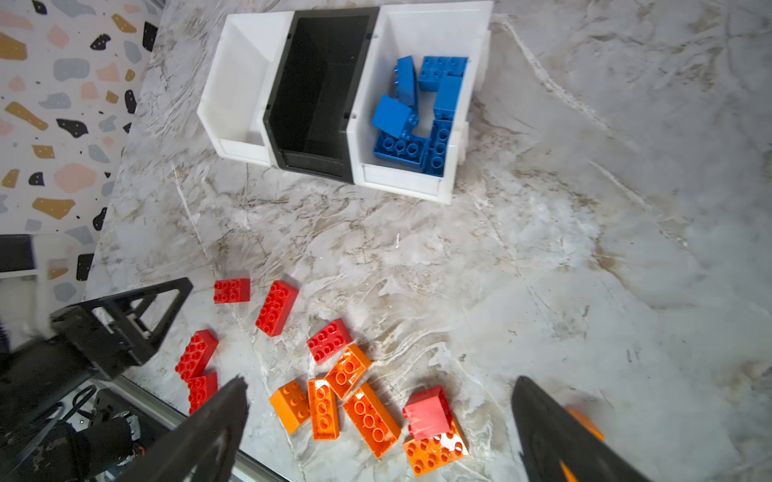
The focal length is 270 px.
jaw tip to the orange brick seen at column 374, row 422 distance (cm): 24.9
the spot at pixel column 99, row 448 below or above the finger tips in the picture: below
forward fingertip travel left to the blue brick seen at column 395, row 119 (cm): 26.3
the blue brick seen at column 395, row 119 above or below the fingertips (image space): above
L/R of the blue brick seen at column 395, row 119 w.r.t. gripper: right
